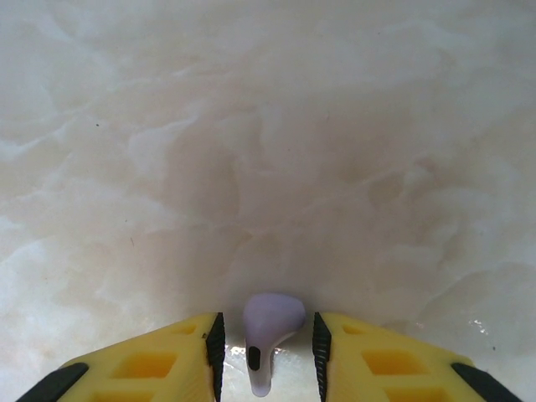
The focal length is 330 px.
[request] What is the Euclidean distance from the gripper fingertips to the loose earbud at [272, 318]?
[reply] 0.6 centimetres.
